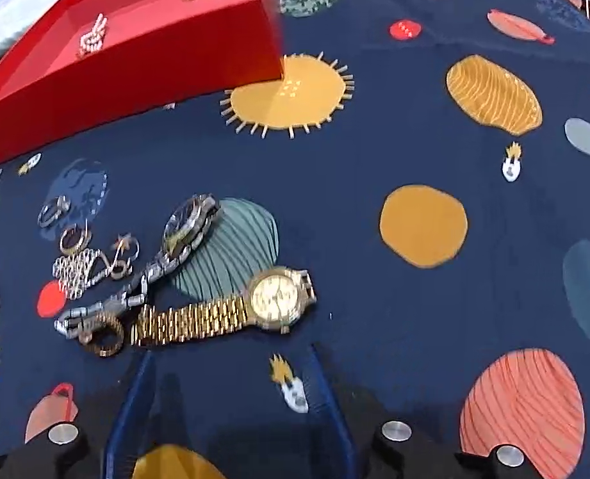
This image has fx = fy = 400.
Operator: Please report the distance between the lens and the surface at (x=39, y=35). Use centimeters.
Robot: 29.7 cm
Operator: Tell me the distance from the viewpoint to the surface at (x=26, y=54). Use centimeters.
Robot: 28.1 cm
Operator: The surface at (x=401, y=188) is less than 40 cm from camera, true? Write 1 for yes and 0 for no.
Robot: 1
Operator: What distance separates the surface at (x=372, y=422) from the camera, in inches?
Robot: 3.3 in
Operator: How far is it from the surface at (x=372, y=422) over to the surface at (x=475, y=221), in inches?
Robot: 3.5 in
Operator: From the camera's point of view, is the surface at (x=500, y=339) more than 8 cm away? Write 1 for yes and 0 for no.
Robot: 1
